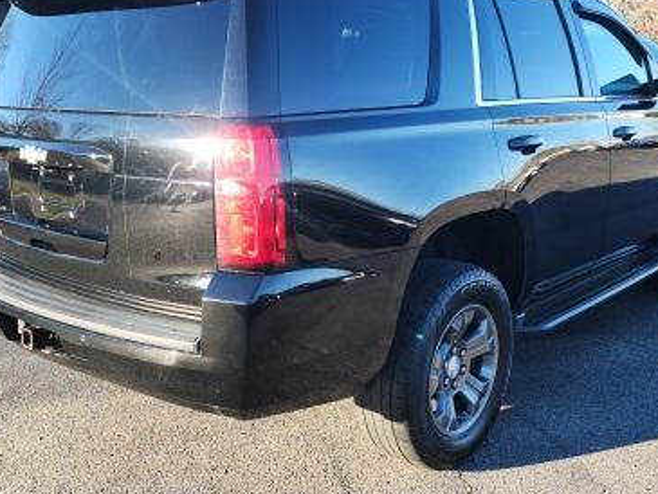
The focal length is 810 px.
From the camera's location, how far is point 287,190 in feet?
8.15

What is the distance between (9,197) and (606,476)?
261 cm

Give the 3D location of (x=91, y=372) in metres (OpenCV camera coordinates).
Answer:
(-0.85, 0.45, 2.88)

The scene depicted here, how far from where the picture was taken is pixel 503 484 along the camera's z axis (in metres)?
3.18

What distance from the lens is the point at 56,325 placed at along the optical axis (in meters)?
2.85

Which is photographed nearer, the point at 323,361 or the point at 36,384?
the point at 323,361

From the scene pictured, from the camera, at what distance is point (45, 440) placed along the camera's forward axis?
3410 millimetres

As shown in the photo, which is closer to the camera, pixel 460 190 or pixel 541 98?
pixel 460 190

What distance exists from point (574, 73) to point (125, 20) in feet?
7.63

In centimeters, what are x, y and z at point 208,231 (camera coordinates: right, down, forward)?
(-38, -5, 252)

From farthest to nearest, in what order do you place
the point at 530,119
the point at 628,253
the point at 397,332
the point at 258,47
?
the point at 628,253, the point at 530,119, the point at 397,332, the point at 258,47

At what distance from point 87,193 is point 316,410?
1584 mm

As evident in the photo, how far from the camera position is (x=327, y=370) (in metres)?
2.71

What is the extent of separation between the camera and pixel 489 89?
341 cm

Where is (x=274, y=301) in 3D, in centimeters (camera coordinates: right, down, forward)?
(-17, 17, 247)

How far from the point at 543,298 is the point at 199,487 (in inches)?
74.7

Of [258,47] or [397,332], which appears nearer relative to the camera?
[258,47]

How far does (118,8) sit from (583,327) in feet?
11.3

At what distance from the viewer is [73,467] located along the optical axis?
126 inches

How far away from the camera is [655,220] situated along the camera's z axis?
4.98 metres

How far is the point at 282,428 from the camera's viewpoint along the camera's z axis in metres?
3.61

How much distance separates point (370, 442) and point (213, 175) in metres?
1.54

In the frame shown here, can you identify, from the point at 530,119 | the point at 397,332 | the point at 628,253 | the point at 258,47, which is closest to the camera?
the point at 258,47
